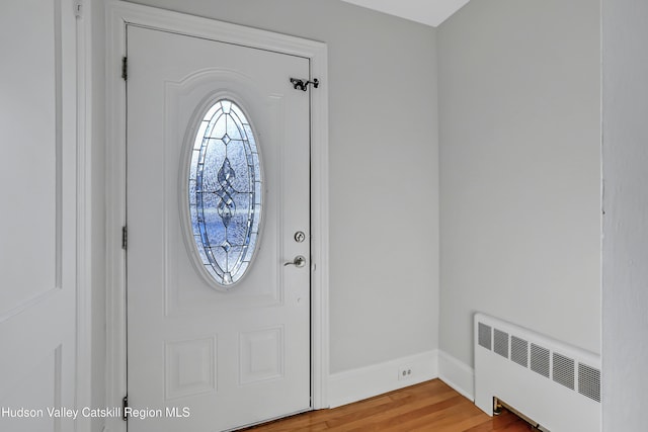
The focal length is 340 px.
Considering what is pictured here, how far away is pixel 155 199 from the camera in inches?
66.1

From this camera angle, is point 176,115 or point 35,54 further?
point 176,115

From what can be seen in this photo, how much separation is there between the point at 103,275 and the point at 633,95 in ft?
5.97

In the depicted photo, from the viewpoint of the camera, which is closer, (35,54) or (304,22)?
(35,54)

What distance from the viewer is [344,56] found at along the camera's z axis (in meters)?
2.08

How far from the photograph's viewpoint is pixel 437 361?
2.37 m

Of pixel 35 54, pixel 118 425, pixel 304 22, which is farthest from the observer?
pixel 304 22

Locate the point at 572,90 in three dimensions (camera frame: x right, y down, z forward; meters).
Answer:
(1.16, -0.58, 1.57)

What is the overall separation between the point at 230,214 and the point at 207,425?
111cm

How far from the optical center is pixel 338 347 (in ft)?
6.79

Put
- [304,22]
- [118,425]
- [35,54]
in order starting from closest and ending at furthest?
1. [35,54]
2. [118,425]
3. [304,22]

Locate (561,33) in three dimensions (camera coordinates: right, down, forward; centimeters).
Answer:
(113, -87, 161)

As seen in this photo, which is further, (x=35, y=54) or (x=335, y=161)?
(x=335, y=161)

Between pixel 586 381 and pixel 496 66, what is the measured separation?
1.66 metres

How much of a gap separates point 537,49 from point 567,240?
3.19ft

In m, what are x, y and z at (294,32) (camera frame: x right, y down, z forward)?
(-0.17, -1.05, 1.94)

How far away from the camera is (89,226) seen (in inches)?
50.8

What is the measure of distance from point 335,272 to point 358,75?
4.07 feet

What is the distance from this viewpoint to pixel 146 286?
65.4 inches

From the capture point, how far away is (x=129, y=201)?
163 cm

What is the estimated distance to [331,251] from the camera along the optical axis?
2062 mm

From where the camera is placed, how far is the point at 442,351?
234 centimetres

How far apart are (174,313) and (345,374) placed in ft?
3.52
